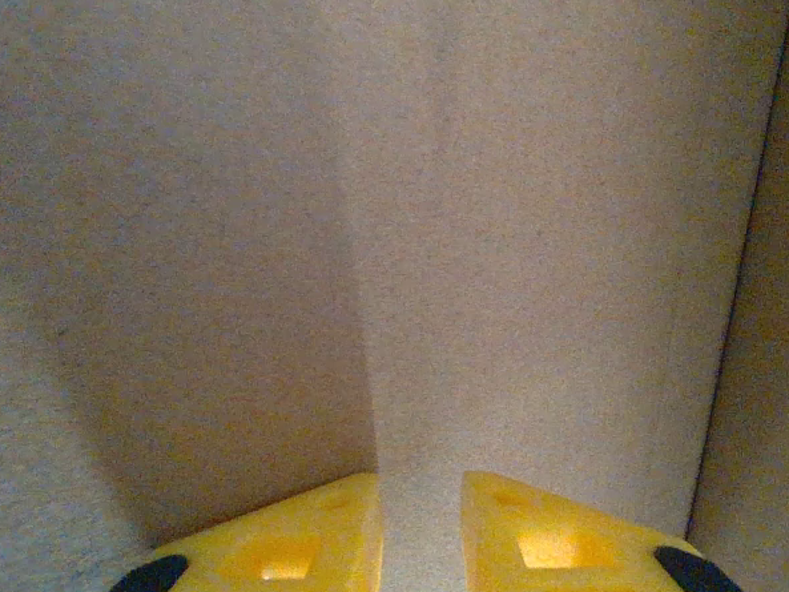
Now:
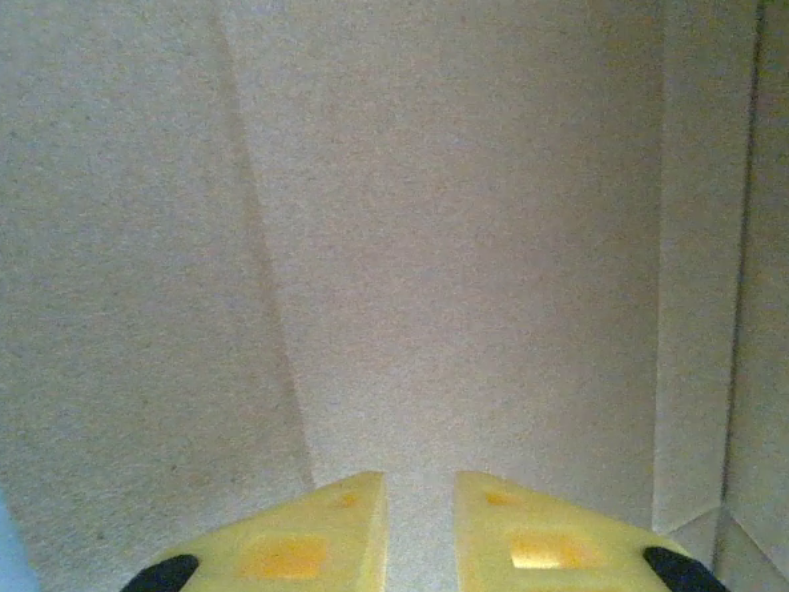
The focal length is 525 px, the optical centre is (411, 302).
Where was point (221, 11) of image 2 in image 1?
out of view
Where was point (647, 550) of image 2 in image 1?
on the gripper
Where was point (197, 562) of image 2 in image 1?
on the gripper
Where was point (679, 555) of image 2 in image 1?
on the gripper
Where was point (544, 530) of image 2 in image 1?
moved
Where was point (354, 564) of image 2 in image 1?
on the gripper
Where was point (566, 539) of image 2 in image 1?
on the gripper
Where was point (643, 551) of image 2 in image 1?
on the gripper
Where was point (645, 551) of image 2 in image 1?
on the gripper
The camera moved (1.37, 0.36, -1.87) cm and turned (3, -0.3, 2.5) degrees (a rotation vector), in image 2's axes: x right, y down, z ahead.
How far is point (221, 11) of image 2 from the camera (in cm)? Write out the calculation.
Same point in image 1: out of view, so can't triangulate
Estimated depth ≈ 8.5 cm
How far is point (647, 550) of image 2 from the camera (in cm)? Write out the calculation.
Same point in image 1: it moves with the camera, so can't triangulate
Estimated depth ≈ 6.3 cm
